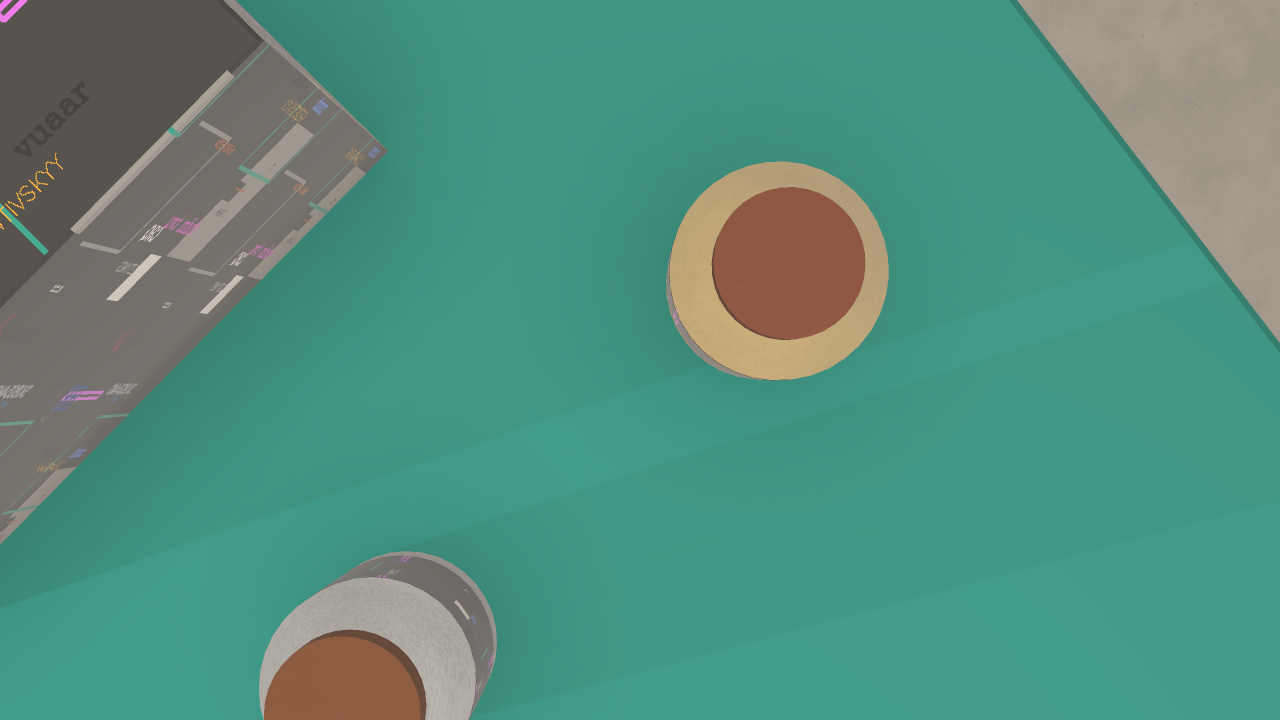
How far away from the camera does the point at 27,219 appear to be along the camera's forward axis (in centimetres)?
40.7

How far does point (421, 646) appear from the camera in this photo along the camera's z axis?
1.649 feet

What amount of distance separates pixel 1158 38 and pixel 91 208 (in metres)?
1.144

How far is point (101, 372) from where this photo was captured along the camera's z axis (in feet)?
1.745

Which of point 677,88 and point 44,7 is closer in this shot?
point 44,7

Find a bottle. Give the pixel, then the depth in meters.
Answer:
[777, 272], 0.493 meters

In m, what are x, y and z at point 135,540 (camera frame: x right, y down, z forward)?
(-0.123, 0.044, 0.609)

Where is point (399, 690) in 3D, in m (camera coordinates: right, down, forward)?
(-0.046, 0.063, 0.478)

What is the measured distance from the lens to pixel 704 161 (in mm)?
610

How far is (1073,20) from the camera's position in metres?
1.469

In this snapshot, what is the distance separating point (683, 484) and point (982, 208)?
99 mm

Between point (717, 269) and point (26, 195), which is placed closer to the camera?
point (26, 195)

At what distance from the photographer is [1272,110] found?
1.469 meters

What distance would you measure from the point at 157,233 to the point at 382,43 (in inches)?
6.26

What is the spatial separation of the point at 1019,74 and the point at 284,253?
184mm

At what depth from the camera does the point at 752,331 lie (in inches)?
19.80

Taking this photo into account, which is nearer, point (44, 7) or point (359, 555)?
point (44, 7)

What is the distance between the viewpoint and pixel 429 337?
61.0cm
